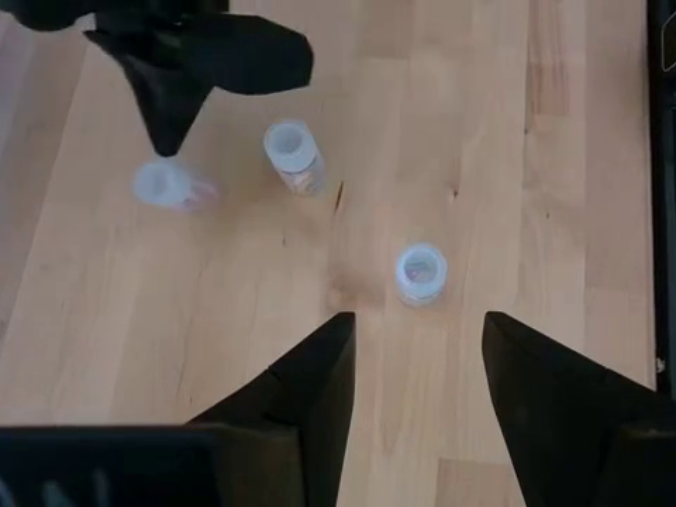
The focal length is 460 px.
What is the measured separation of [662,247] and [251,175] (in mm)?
316

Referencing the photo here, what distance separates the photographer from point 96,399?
1.121 ft

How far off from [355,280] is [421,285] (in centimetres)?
7.3

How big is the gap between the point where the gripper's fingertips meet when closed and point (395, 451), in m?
0.230

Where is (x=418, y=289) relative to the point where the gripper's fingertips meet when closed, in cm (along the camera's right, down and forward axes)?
(3.0, 0.2, 16.6)

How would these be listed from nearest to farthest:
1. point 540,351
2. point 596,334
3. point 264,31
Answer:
point 540,351 → point 264,31 → point 596,334

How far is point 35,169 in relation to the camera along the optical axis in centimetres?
39.2

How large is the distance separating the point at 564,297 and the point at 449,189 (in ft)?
0.379

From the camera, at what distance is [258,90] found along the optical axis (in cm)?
24.2

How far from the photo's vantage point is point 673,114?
1.091 ft

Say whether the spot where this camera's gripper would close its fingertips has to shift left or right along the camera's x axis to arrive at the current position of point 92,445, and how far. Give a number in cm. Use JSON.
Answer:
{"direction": "left", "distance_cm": 3.8}

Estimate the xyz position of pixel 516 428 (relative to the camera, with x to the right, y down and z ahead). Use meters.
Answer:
(0.033, 0.032, 0.080)

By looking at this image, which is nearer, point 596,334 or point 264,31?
point 264,31

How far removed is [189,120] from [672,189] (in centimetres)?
35.3

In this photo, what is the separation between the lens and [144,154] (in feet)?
1.257

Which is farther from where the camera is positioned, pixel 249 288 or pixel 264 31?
pixel 249 288

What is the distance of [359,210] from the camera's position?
35.0 centimetres

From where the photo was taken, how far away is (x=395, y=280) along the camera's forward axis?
334 mm

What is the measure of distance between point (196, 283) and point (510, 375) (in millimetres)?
303

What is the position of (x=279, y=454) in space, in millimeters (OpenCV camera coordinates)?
(-6, 22, 51)

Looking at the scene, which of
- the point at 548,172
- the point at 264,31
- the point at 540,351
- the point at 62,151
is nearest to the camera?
the point at 540,351

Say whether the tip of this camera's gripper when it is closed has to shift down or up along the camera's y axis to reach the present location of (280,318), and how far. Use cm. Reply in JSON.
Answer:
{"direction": "down", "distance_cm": 2.8}

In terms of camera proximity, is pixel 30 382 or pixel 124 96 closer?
pixel 30 382

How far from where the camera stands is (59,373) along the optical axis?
349 mm

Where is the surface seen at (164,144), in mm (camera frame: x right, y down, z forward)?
(-116, -73, 317)

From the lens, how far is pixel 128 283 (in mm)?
359

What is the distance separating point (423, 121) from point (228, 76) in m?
0.176
